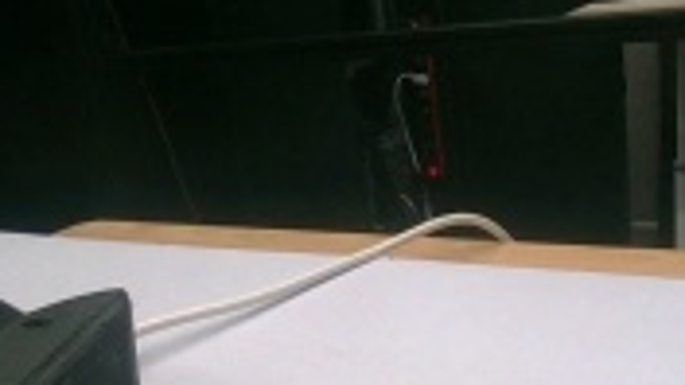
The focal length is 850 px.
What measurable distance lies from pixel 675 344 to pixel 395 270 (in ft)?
0.643

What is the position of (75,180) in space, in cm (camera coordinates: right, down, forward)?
(-52.6, -2.0, 173.7)

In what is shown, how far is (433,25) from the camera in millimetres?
2345

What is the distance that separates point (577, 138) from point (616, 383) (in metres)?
1.698

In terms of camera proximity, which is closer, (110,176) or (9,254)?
(9,254)

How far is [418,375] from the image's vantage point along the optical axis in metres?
0.379

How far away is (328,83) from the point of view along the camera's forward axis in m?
1.819

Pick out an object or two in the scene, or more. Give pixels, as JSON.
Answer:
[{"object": "cable", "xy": [324, 274]}]

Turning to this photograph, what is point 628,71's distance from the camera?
1841mm

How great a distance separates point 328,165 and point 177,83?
0.381 m

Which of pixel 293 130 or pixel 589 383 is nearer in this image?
pixel 589 383

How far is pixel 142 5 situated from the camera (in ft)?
5.533

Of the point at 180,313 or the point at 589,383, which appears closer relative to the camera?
the point at 589,383

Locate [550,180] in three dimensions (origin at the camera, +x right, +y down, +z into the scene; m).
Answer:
(0.513, -0.028, 2.058)

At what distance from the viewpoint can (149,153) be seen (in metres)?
1.762

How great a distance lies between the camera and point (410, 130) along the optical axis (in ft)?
7.215

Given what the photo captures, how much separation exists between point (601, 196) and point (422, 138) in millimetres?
511

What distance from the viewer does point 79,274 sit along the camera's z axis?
606 millimetres
